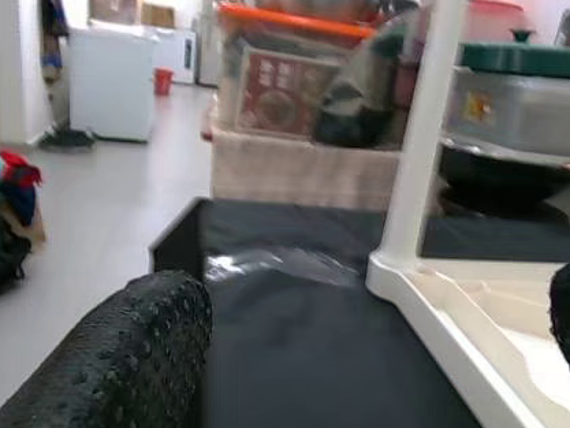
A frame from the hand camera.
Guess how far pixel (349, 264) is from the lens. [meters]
~0.575 m
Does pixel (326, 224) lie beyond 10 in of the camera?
yes
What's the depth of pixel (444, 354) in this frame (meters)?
~0.407 m
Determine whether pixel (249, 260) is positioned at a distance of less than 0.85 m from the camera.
yes
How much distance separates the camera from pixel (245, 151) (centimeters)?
~114.2 cm
